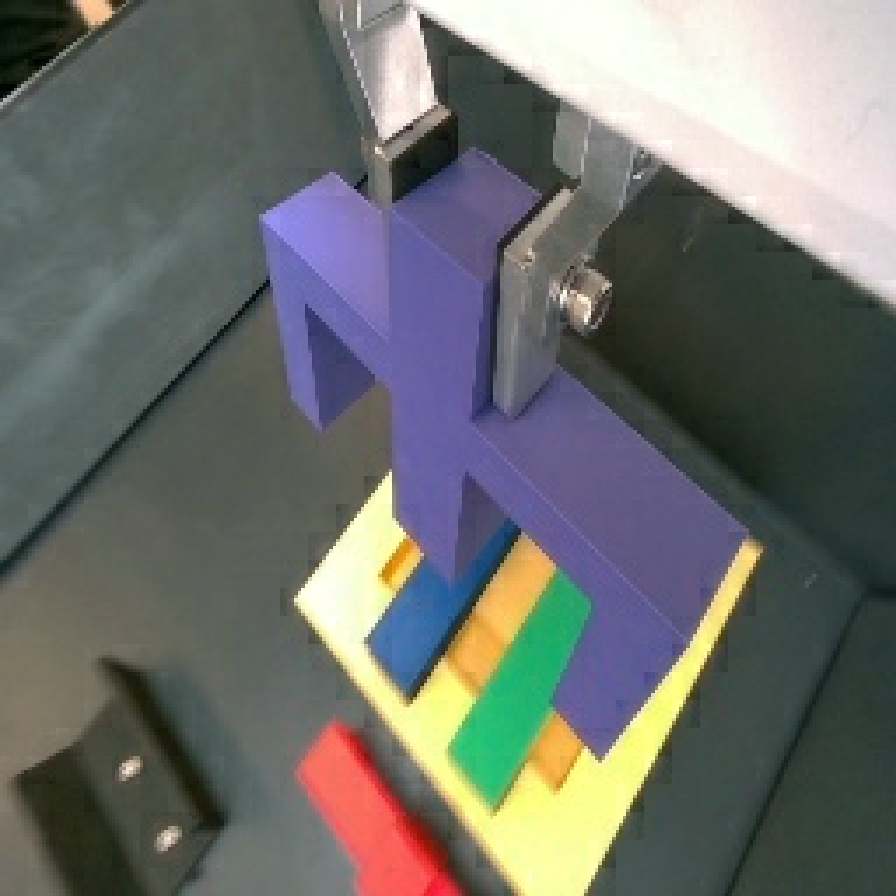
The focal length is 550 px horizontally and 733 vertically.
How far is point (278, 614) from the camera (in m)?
0.437
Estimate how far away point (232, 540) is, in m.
0.461
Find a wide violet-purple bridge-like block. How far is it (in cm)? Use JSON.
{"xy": [404, 295], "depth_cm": 13.0}
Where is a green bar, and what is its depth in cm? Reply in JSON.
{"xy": [502, 726], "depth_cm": 32.3}
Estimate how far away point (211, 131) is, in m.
0.513
